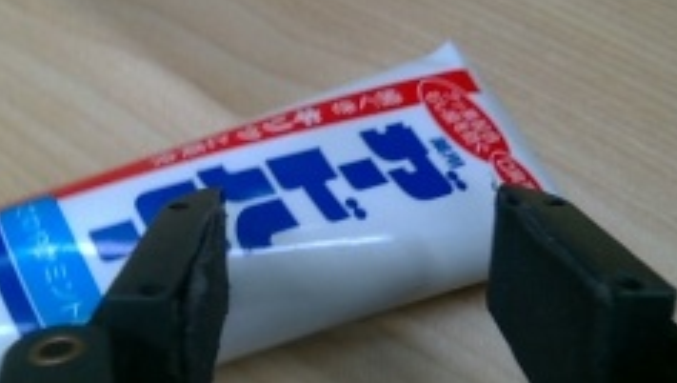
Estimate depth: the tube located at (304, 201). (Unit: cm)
~12.4 cm

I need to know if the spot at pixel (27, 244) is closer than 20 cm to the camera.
yes

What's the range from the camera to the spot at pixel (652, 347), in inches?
~2.8 in

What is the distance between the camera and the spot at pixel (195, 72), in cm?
~16.1 cm

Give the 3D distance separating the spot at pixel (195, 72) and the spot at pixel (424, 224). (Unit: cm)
~7.7 cm

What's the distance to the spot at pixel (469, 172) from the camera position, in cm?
~12.2 cm

